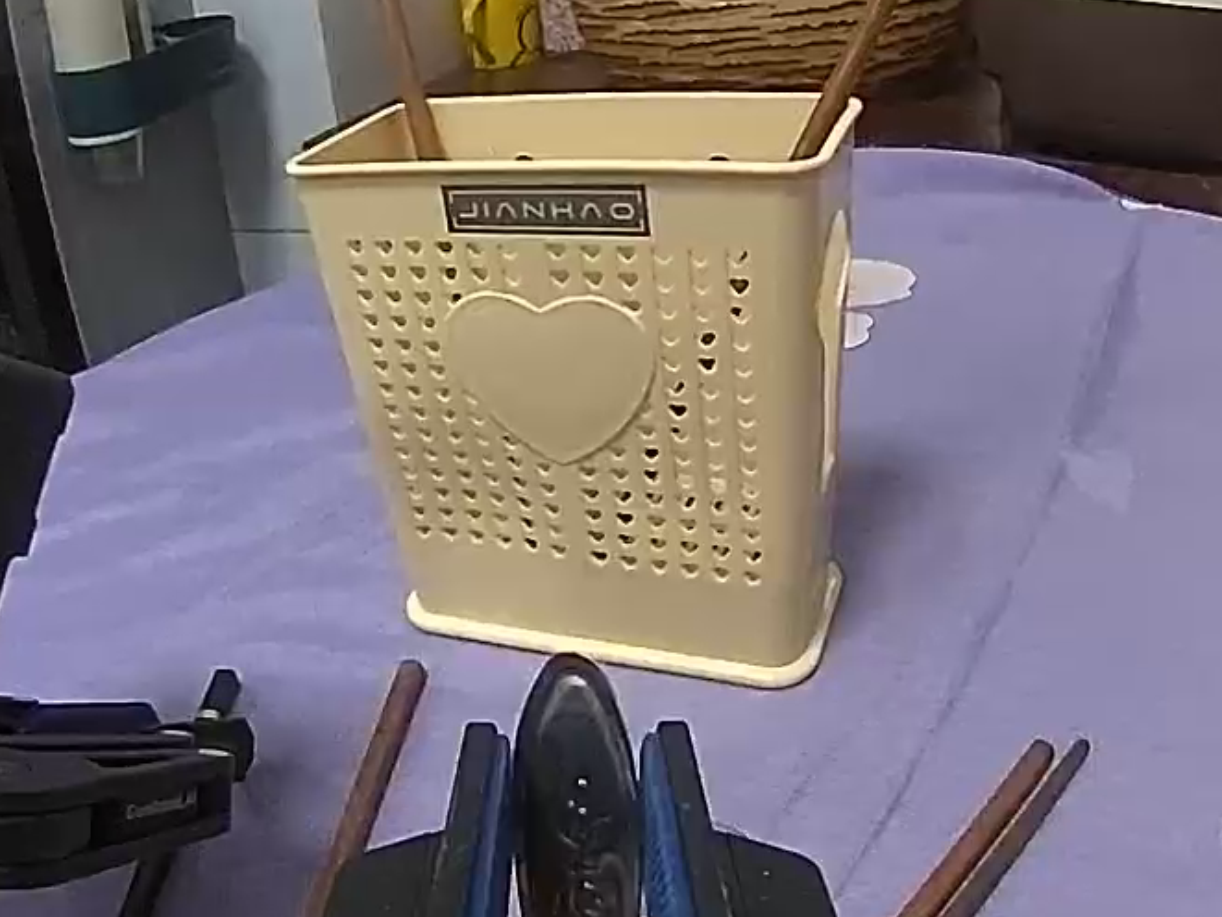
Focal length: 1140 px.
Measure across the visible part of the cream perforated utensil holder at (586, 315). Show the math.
Actual size: about 13.4 cm
Edges: (350, 374), (838, 391)
Apparent size = sqrt((838 - 350)^2 + (391 - 374)^2) = 488 px
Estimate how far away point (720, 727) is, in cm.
31.1
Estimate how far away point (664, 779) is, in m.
0.108
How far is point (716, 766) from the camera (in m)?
0.297
